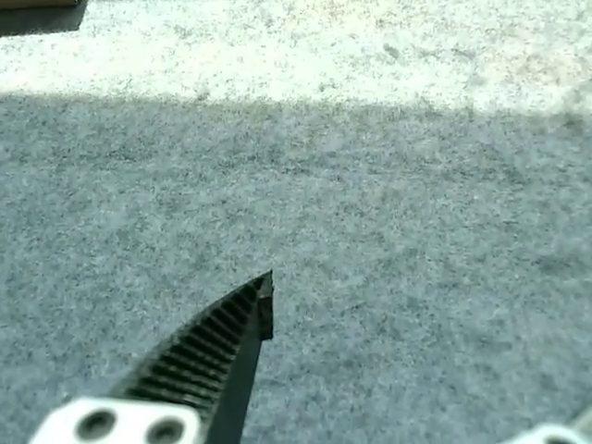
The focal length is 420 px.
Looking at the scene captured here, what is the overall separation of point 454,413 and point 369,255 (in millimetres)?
63

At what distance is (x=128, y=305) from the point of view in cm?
17.1

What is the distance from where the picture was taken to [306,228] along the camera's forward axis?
0.581ft

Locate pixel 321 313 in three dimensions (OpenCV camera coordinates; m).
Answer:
(0.010, 0.035, 0.163)

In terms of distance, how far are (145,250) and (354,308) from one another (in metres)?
0.092

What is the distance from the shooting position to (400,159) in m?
0.186

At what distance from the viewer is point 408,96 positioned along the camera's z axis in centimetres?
19.9

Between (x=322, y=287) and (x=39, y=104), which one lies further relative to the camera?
(x=39, y=104)

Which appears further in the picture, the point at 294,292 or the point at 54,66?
the point at 54,66

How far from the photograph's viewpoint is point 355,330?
0.159 m

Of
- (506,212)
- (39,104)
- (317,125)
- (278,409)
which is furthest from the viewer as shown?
(39,104)

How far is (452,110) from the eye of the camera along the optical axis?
0.194 m

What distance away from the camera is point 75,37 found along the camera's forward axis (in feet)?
0.773

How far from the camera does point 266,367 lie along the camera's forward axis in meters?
0.157

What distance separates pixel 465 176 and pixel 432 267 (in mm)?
45

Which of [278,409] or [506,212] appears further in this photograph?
[506,212]

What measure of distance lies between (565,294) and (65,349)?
7.66 inches

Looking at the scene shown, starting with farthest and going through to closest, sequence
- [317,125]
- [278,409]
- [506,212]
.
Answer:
1. [317,125]
2. [506,212]
3. [278,409]

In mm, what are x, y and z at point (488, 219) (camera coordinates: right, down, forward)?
(79, -1, 172)

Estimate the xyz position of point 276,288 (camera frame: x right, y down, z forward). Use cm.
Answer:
(-0.8, 2.6, 16.8)

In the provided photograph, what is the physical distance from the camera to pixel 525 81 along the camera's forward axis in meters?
0.197

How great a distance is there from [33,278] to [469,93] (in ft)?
0.695

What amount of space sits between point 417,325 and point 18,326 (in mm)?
160
